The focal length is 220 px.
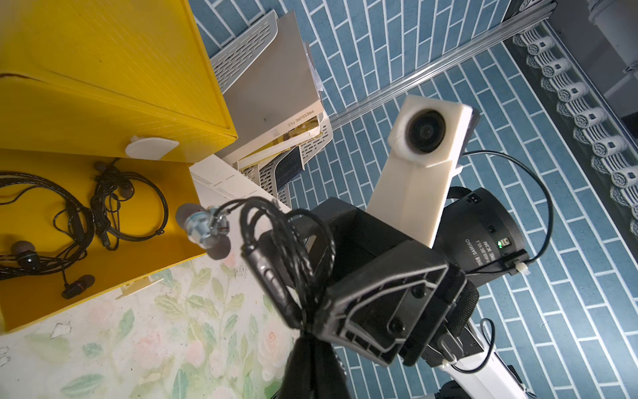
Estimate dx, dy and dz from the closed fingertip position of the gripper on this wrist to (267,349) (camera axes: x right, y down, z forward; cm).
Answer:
(-10.6, 25.3, 43.8)

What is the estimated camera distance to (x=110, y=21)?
162 millimetres

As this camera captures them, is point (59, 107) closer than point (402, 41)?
Yes

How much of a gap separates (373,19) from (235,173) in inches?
19.77

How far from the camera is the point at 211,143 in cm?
25.3

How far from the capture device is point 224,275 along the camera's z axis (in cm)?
48.2

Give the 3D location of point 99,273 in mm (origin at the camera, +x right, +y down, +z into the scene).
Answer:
(-213, 56, 224)

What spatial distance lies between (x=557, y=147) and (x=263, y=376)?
918mm

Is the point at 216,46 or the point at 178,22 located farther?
the point at 216,46

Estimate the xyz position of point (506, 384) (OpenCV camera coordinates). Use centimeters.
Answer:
(23.0, 18.7, 26.1)

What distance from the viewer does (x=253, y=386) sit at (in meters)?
0.462

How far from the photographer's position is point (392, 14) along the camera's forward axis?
565mm

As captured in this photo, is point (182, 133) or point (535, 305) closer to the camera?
point (182, 133)

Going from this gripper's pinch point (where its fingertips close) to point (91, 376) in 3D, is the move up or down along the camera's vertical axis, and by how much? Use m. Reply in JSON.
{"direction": "down", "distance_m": 0.124}

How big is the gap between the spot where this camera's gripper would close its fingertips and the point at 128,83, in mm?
201

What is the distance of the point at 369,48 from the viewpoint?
2.089 feet

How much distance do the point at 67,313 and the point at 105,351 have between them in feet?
0.201

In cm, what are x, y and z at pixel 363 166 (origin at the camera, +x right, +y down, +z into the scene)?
(18.7, -15.8, 80.5)

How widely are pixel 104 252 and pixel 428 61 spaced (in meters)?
0.926

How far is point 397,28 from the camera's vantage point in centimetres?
60.1

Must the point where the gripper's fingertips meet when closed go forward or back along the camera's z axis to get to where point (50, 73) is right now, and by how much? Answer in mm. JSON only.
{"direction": "forward", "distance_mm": 23}

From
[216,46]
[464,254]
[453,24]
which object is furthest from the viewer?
[453,24]

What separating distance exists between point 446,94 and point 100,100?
0.869m

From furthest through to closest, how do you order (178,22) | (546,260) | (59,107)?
1. (546,260)
2. (178,22)
3. (59,107)

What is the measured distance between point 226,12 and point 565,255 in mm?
949

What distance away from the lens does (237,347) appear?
1.491 ft

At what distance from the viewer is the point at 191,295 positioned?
398mm
